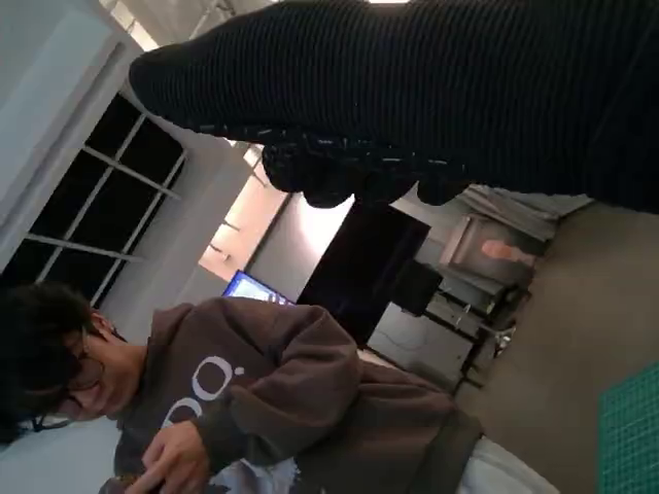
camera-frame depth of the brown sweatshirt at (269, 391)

55.7 cm.

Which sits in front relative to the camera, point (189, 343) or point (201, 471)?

Point (201, 471).

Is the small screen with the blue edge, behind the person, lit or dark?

Lit

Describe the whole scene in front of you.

I see a tilted view of an indoor room, with a dark-haired person in glasses and a brown sweatshirt looking down towards their hands. A black ribbed shape crosses the top of my view. Behind the person are dark window panes, a large black panel, and some cluttered furniture, with a green gridded surface at the right edge.

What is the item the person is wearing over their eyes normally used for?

Glasses are normally used to help someone see more clearly.

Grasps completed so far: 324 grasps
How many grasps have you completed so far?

I have completed 324 grasps so far.

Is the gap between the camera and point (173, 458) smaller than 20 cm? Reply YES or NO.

NO.

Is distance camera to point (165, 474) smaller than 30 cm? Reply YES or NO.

NO.

